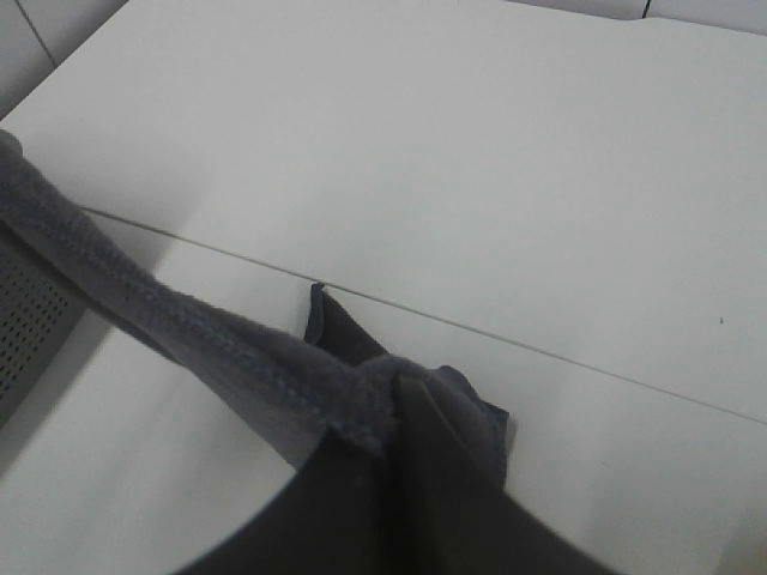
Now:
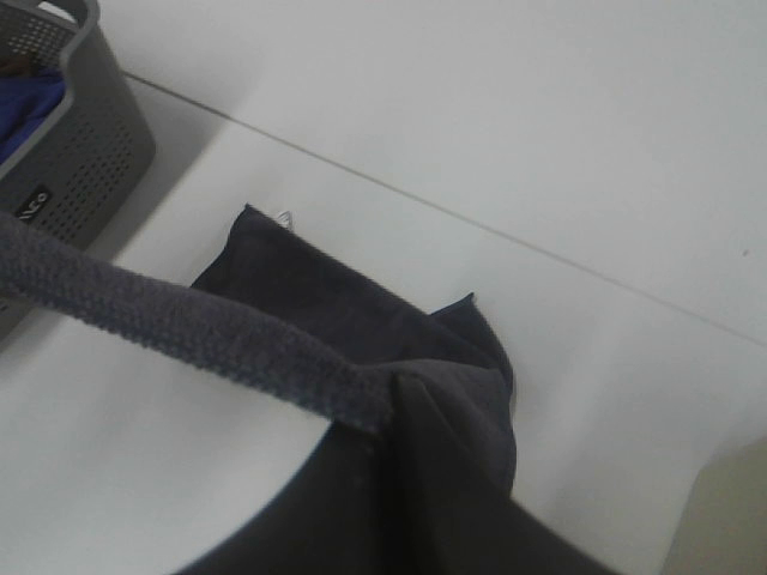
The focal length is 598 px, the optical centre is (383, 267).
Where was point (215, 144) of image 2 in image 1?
[166, 266]
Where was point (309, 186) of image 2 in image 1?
[268, 301]
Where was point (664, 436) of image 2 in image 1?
[676, 547]
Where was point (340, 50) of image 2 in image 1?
[292, 159]
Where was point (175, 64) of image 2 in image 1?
[123, 187]
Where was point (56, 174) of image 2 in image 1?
out of view
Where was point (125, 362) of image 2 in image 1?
[70, 523]
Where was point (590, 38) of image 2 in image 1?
[539, 125]
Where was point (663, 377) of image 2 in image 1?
[665, 478]
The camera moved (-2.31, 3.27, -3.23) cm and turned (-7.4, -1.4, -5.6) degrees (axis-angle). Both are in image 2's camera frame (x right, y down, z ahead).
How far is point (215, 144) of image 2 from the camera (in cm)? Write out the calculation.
Same point in image 1: (166, 266)
Lens distortion: small
Corrected for the turn = (166, 266) rotated by (7.4, 1.4, 5.6) degrees = (185, 168)
Parallax in x = 185 - 215 = -30 px
Pixels from centre = 185 - 383 = -198 px
Depth = (focal length × move right - pixels from centre × move ahead) / parallax = (598 × (-2.31) - (-198) × (-3.23)) / (-30) = (-1381.38 - 639.54) / (-30) = -2020.92 / (-30) = 67.4 cm
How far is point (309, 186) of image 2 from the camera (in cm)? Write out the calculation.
Same point in image 1: (268, 301)
Lens distortion: small
Corrected for the turn = (268, 301) rotated by (7.4, 1.4, 5.6) degrees = (284, 213)
Parallax in y = 213 - 186 = 27 px
Pixels from centre = 213 - 267 = -54 px
Depth = (focal length × move down - pixels from centre × move ahead) / parallax = (598 × 3.27 - (-54) × (-3.23)) / 27 = (1955.46 - 174.42) / 27 = 1781.04 / 27 = 66.0 cm
